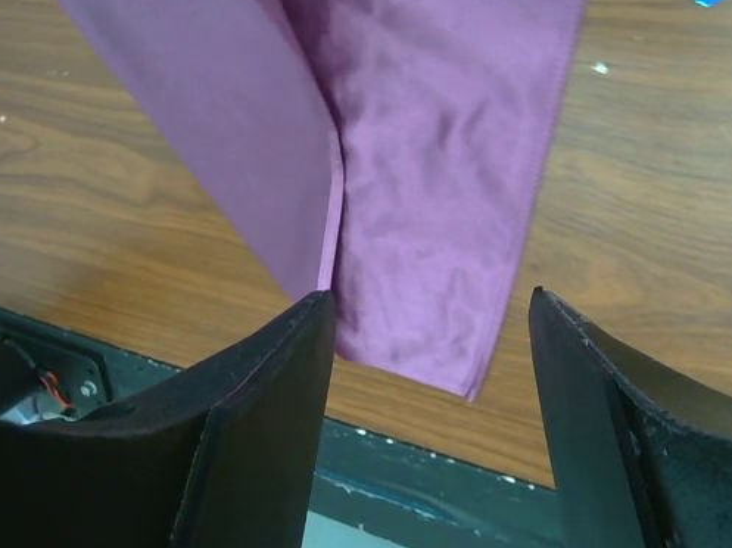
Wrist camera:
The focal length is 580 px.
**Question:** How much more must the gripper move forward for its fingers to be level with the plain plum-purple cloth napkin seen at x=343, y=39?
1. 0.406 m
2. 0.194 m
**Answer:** 2.

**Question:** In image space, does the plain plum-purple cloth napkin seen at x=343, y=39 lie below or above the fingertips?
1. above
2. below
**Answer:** 1.

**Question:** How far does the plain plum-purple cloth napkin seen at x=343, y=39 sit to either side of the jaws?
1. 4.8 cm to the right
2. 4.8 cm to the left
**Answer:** 2.

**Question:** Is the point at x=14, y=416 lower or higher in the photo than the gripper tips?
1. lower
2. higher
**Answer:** 1.

